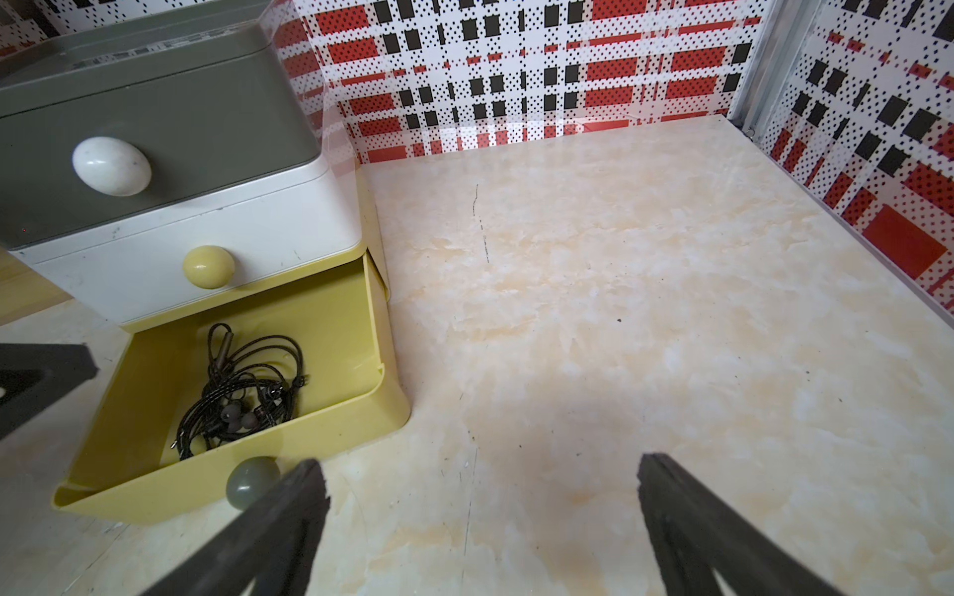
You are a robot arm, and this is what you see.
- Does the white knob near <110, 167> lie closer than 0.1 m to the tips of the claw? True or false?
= False
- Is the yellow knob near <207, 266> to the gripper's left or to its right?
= left
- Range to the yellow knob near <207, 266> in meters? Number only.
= 0.229
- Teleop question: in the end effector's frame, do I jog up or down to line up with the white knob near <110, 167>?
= up
